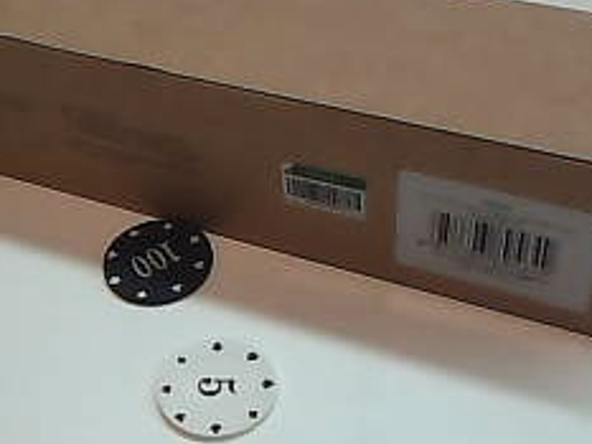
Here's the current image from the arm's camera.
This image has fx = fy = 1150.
[request] If you wanted to hide one of these under the other, which would go on top, the white chip seen at 214,389 or the box seen at 481,148?
[reply] The box.
[request] With a close-up lens at one fixed working distance, which of the white chip seen at 214,389 or the box seen at 481,148 would take more scanning to image completely?
[reply] The box.
[request] Printing this photo line by line beginning at the top, would the white chip seen at 214,389 start printing earlier than the black chip seen at 158,262?
[reply] No.
[request] Placing a thin print of this photo face up on a lightbox and looking down, which side would the box seen at 481,148 appear on: right or left?
[reply] Right.
[request] If your eyes travel down the frame, which of the white chip seen at 214,389 or the black chip seen at 158,262 is the final one they meet?
[reply] The white chip.
